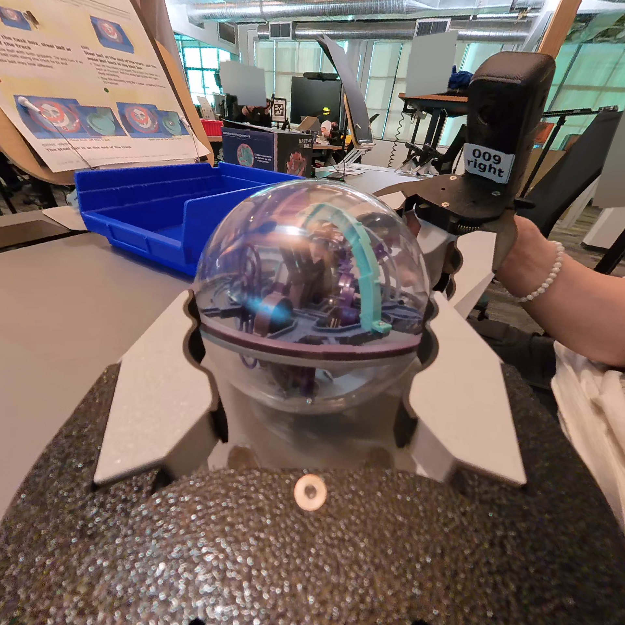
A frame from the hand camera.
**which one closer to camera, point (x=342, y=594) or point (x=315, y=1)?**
Of point (x=342, y=594) and point (x=315, y=1), the lower depth value goes to point (x=342, y=594).

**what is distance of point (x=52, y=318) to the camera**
In this image, the depth of point (x=52, y=318) is roughly 10.5 inches.

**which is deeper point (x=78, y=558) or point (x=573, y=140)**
Between point (x=78, y=558) and point (x=573, y=140), the greater distance from the camera belongs to point (x=573, y=140).

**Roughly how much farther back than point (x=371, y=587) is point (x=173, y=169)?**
The distance from the camera to point (x=173, y=169) exceeds that to point (x=371, y=587) by 17.1 inches.

